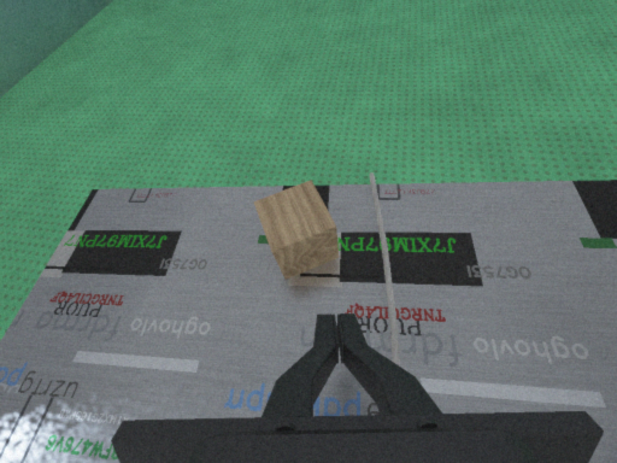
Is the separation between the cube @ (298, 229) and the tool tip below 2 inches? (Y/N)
N
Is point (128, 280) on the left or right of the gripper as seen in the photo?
The answer is left.
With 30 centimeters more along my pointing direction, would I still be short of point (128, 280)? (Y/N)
N
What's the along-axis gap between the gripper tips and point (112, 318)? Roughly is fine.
8 centimeters from the fingertips.
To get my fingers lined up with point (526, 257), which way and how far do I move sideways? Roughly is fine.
Looks like 14 centimeters to the right.
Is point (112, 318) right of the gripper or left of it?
Left, no doubt.
